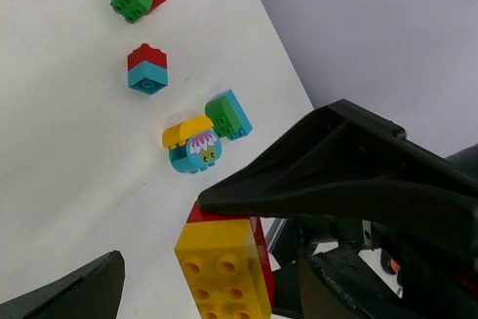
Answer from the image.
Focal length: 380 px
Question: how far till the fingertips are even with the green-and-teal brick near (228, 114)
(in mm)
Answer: around 339 mm

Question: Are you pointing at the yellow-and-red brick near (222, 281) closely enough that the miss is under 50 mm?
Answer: yes

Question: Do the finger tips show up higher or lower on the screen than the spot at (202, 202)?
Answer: lower

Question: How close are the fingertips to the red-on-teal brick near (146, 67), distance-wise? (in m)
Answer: around 0.319 m

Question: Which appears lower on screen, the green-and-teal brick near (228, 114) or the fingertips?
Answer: the fingertips

